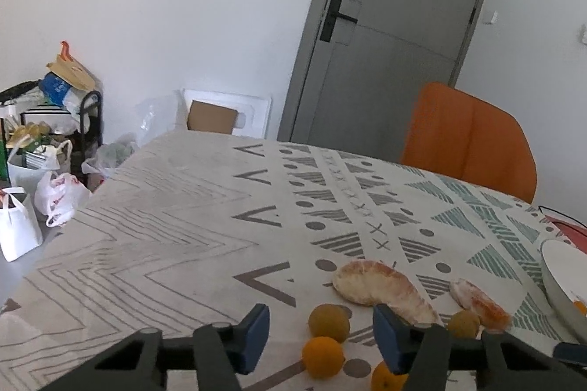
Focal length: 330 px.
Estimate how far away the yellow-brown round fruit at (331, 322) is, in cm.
20.4
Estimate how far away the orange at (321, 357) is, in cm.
18.9
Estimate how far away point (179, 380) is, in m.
0.15
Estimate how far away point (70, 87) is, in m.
1.10
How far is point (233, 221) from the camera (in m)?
0.28
